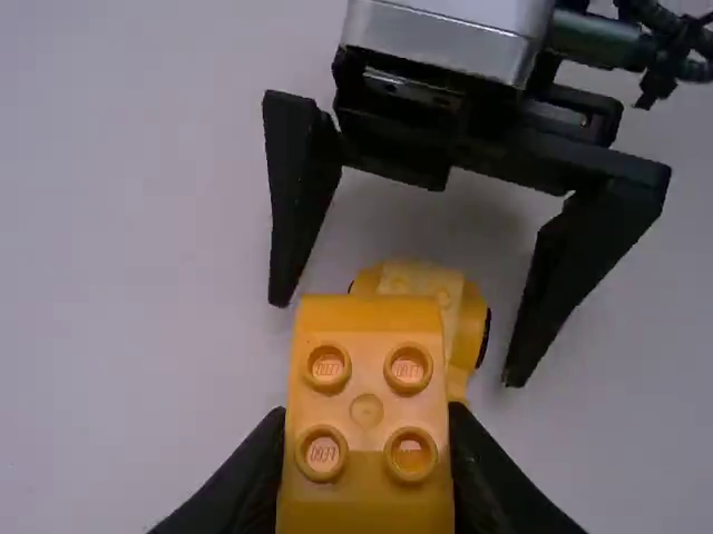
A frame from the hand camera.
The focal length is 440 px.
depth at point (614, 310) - 20.8 cm
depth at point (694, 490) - 16.7 cm
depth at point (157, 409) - 18.3 cm
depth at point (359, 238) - 23.1 cm
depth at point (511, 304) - 21.0 cm
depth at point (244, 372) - 19.2 cm
